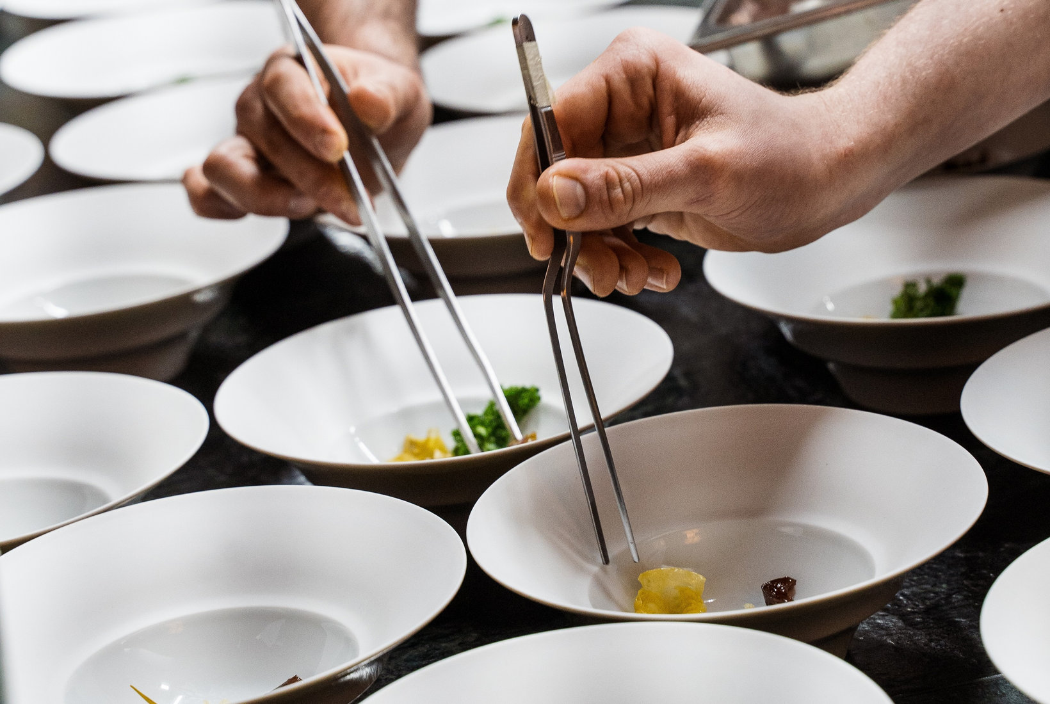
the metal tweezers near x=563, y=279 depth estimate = 57.8 cm
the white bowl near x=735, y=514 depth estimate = 62.1 cm
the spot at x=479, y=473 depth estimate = 60.7 cm
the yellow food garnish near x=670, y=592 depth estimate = 56.2 cm
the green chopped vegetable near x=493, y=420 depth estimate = 71.2 cm
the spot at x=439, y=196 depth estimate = 102.2 cm
